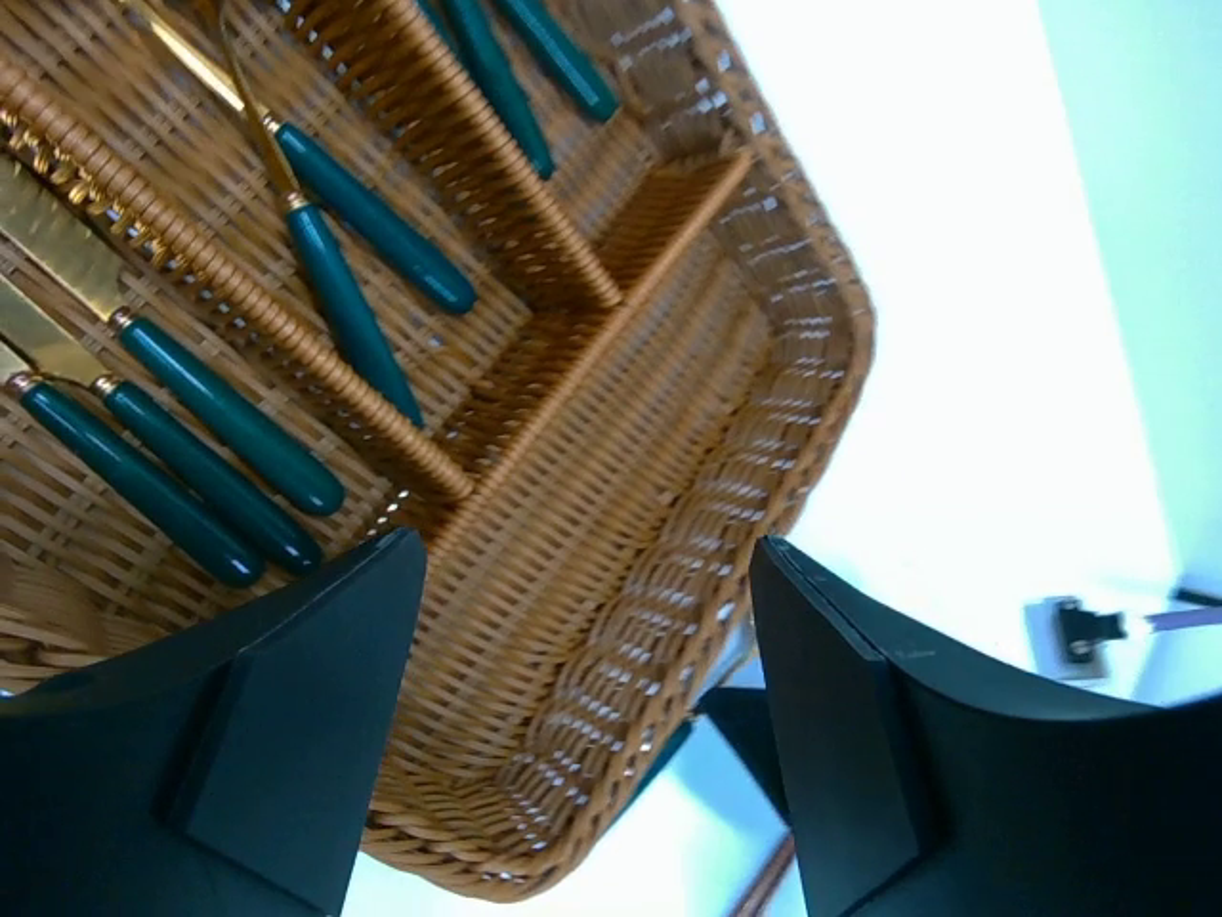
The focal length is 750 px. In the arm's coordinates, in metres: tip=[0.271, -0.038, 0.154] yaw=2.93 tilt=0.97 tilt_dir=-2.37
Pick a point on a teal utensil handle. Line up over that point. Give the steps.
Teal utensil handle: pixel (239, 425)
Spot straight below the gripper: (341, 472)
Error right in the picture: about -0.034 m
Error up in the picture: about 0.018 m
Picture right, in the arm's axes = (cos(yaw), sin(yaw)) = (cos(2.93), sin(2.93)) = (-0.978, 0.210)
Picture up, in the arm's axes = (-sin(yaw), cos(yaw)) = (-0.210, -0.978)
Move = error right * picture right + error up * picture up = -0.034 * (-0.978, 0.210) + 0.018 * (-0.210, -0.978) = (0.029, -0.025) m
New position = tip + move = (0.271, -0.038) + (0.029, -0.025) = (0.300, -0.063) m
Distance to move = sqrt(0.029^2 + (-0.025)^2) = 0.038 m
Lined up to begin with (within 0.02 m)? 0.038 >= 0.02, so no
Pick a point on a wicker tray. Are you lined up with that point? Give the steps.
Wicker tray: pixel (638, 402)
Spot straight below the gripper: (341, 472)
Error right in the picture: about 0.132 m
Error up in the picture: about 0.021 m
Picture right, in the arm's axes = (cos(yaw), sin(yaw)) = (cos(2.93), sin(2.93)) = (-0.978, 0.210)
Picture up, in the arm's axes = (-sin(yaw), cos(yaw)) = (-0.210, -0.978)
Move = error right * picture right + error up * picture up = 0.132 * (-0.978, 0.210) + 0.021 * (-0.210, -0.978) = (-0.134, 0.007) m
New position = tip + move = (0.271, -0.038) + (-0.134, 0.007) = (0.137, -0.031) m
Distance to move = sqrt((-0.134)^2 + 0.007^2) = 0.134 m
Lined up (within 0.02 m)? 0.134 >= 0.02, so no
